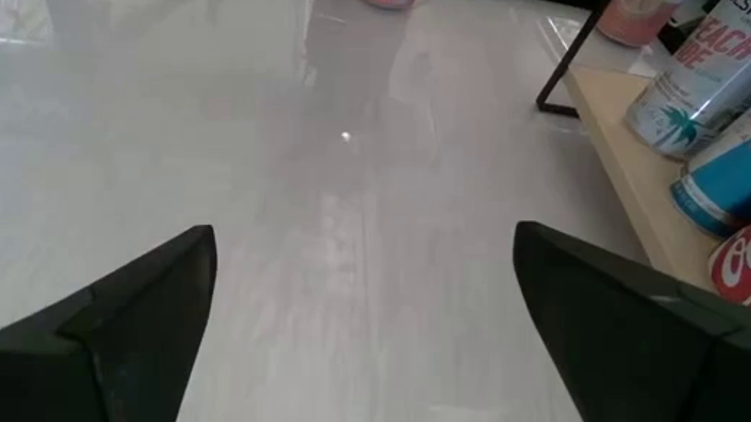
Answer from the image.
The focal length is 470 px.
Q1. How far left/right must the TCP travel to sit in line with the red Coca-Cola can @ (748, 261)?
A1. Best guess: 192 millimetres to the right.

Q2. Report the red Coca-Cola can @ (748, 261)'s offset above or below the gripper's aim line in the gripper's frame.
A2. It's 62 millimetres down.

